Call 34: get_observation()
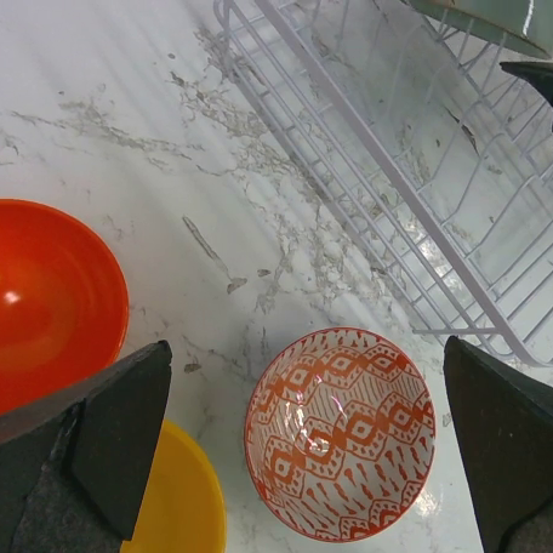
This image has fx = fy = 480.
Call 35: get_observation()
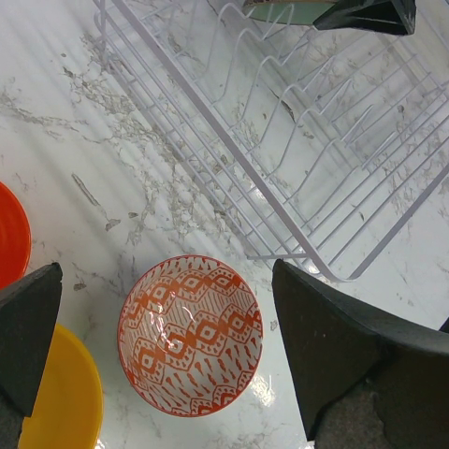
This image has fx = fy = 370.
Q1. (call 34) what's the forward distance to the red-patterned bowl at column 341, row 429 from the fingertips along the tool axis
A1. Roughly 0.050 meters ahead of the tips.

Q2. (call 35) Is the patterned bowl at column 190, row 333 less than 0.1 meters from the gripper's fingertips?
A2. no

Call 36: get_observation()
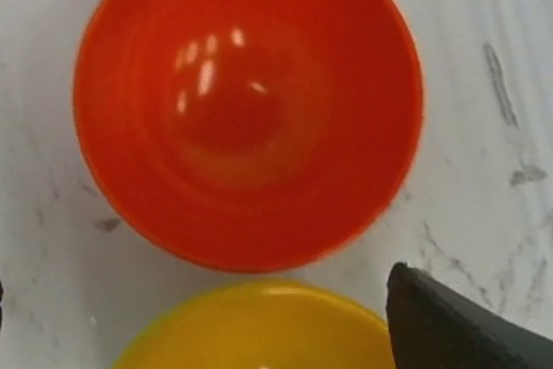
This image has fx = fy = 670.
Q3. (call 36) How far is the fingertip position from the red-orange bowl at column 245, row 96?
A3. The fingertips are 0.112 meters from the red-orange bowl at column 245, row 96.

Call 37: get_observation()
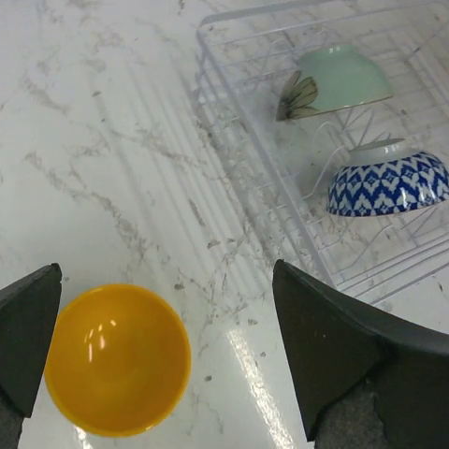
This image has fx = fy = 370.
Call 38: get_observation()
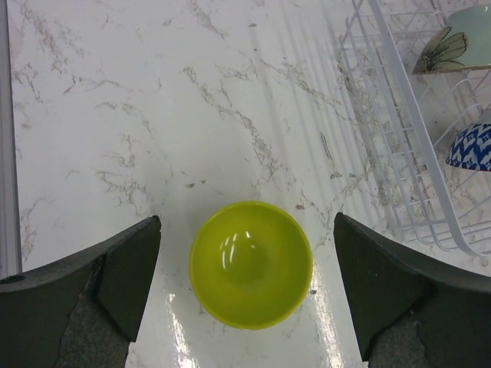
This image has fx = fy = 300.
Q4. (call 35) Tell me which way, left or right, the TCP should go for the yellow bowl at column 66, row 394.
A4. Left!

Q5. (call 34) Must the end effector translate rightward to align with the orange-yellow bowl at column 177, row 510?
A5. no

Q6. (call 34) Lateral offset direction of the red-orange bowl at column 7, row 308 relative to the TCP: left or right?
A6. That's left.

